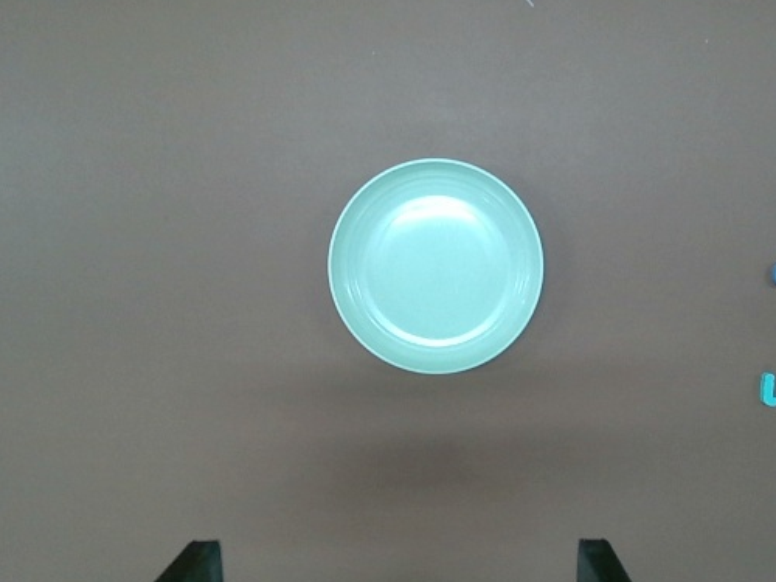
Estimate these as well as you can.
(1) In the image from the wrist camera, what shift lines the gripper up on the round mint-green plate at 436,263?
A. right 0.7cm / down 8.5cm B. right 0.7cm / up 8.5cm
Solution: B.
(2) I need the approach-axis distance from the fingertips to the round mint-green plate at 436,263.
A. 22.9cm B. 41.6cm
Solution: B.
